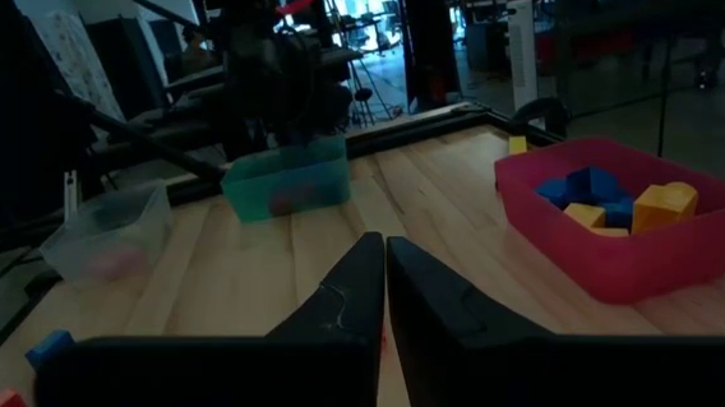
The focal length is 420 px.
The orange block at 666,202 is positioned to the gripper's right.
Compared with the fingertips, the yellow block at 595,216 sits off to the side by 213 millimetres to the right.
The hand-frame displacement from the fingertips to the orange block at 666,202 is 232 millimetres to the right, 70 millimetres down and 193 millimetres forward.
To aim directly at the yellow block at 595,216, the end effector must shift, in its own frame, down.
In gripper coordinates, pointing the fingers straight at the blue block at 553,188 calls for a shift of 207 millimetres to the right and 107 millimetres down.
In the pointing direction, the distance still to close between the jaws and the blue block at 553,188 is 314 millimetres.
